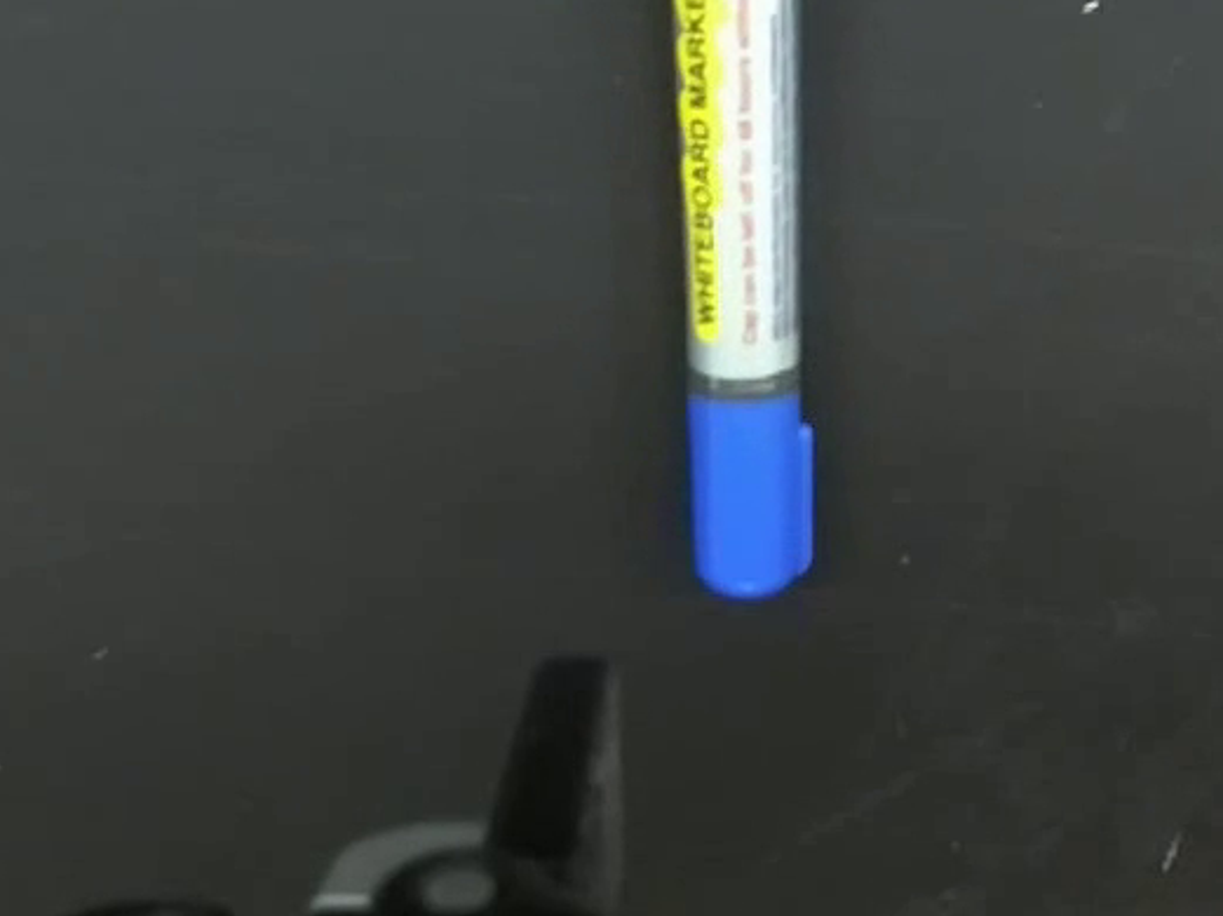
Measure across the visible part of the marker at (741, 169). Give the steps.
Real size ≈ 1.8 cm
Opposite edges: (678, 171), (800, 168)
Size in pixels = √((800 - 678)² + (171 - 168)²) = 122 px
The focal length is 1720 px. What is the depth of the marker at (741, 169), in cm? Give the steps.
Distance from the camera = focal length · real size / size in pixels = 1720 · 1.8 / 122 = 25.4 cm
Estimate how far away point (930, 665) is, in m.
0.310
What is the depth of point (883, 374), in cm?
28.6
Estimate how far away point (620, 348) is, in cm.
28.0
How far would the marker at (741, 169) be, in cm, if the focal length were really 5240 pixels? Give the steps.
Distance from the camera = focal length · real size / size in pixels = 5240 · 1.8 / 122 = 77.3 cm
